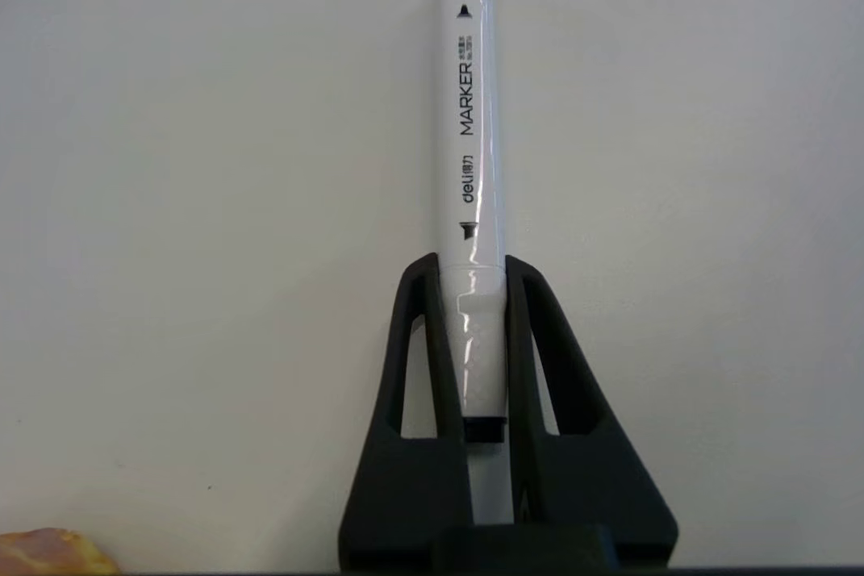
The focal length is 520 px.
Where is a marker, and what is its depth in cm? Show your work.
Location: (473, 279)
Edges: (439, 221), (504, 219)
Span in pixels = sqrt((504 - 439)^2 + (221 - 219)^2) = 65 px
Real span ≈ 1.5 cm
Depth = focal length * real span / span in pixels = 520 * 1.5 / 65 = 12.0 cm
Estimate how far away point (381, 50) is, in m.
0.160
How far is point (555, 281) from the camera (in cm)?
12.7
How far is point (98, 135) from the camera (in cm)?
15.1
